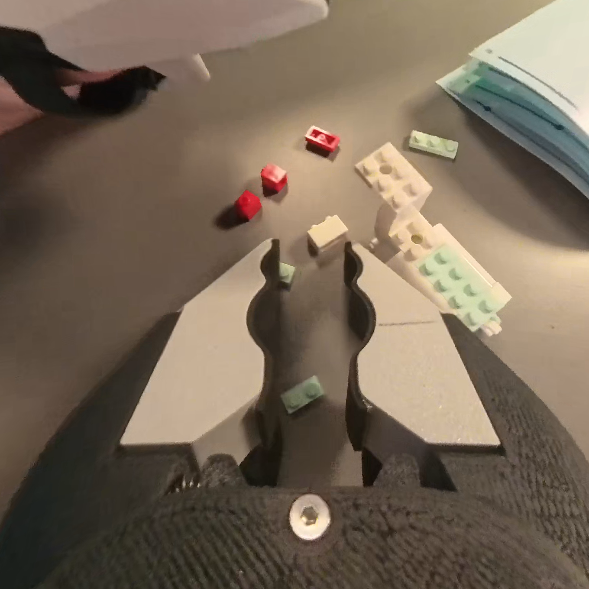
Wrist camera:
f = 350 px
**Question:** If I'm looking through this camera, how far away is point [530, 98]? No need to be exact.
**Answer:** 15 cm.

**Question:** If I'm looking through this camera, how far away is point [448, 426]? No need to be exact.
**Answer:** 7 cm.

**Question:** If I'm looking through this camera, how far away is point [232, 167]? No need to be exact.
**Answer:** 17 cm.

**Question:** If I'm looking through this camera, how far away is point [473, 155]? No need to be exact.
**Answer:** 17 cm.

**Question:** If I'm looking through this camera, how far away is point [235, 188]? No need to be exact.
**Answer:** 17 cm.

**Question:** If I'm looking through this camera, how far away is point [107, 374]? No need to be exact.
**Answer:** 15 cm.

